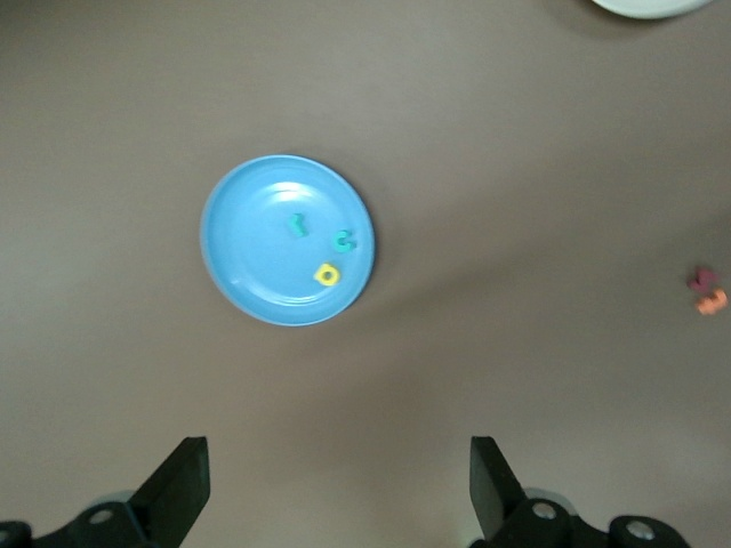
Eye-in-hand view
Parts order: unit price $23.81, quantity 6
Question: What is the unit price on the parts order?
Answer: $23.81

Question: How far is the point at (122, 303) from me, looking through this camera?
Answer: Approximately 22.4 in.

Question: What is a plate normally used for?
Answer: It is normally used for serving or holding food.

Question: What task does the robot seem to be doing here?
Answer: It seems to be sorting or moving small colourful pieces onto or off a plate.

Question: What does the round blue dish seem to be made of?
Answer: Smooth, shiny plastic

